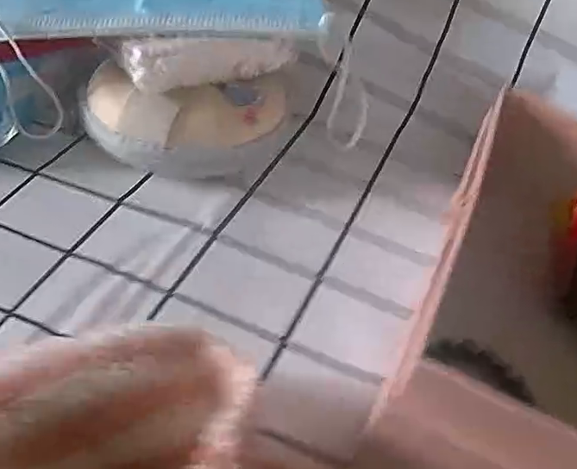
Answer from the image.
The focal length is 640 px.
pink box position in the image: (543, 460)
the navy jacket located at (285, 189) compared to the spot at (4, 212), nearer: navy jacket not found
blue face mask visible: true
true distance the spot at (47, 222) to the spot at (14, 107): 3.2 inches
